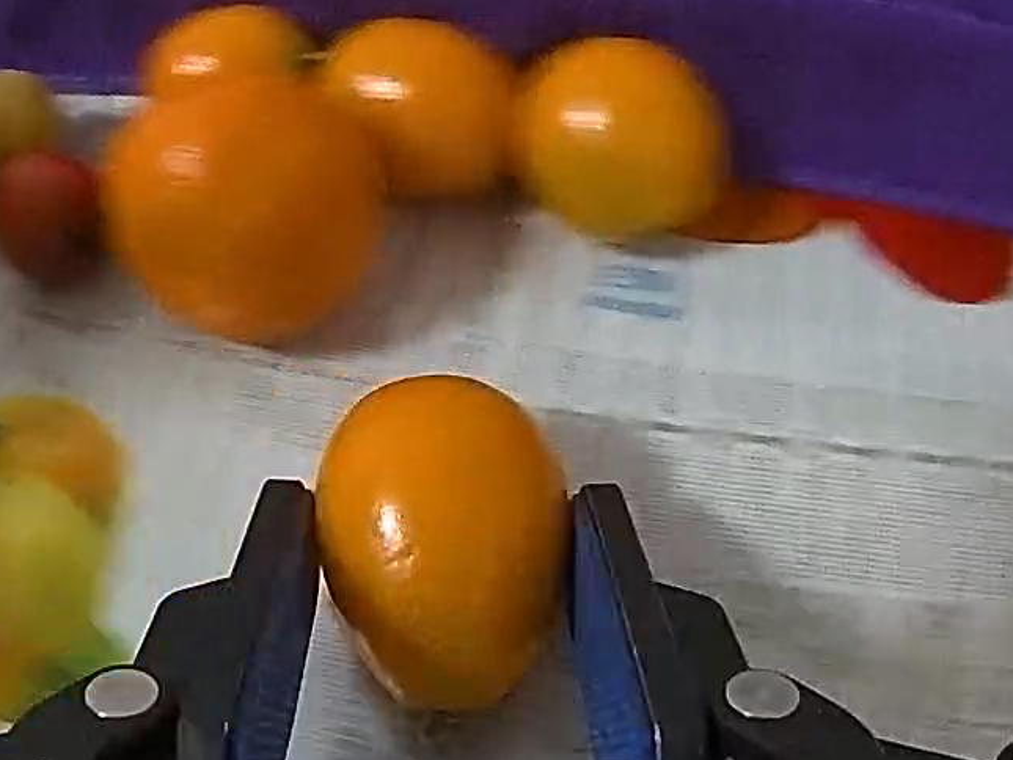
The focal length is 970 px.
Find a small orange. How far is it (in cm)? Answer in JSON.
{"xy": [443, 517], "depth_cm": 10.0}
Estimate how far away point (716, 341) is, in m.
0.156
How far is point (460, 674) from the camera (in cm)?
9.8
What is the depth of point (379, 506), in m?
0.102
